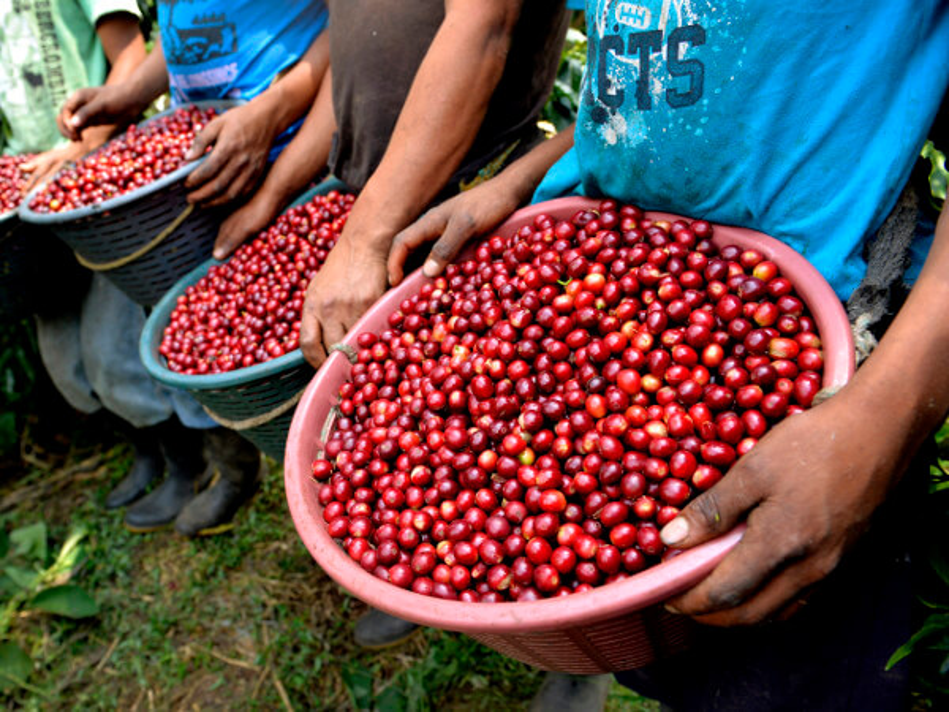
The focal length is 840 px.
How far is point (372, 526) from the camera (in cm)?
66.6
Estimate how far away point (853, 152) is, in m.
0.599
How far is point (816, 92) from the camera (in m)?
0.590
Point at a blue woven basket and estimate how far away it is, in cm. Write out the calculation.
Position in the image: (238, 388)
Opposite edges: (206, 261), (269, 454)
Size in pixels = sqrt((269 - 206)^2 + (454 - 261)^2) = 203 px
Real size: about 21.9 cm
Distance = focal length * real size / size in pixels = 840 * 21.9 / 203 = 90.6 cm
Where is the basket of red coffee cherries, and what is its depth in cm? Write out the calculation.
Position in the image: (555, 426)
Opposite edges: (328, 568), (807, 265)
Size in pixels = sqrt((807 - 328)^2 + (568 - 265)^2) = 567 px
Real size: about 43.2 cm
Distance = focal length * real size / size in pixels = 840 * 43.2 / 567 = 64.0 cm
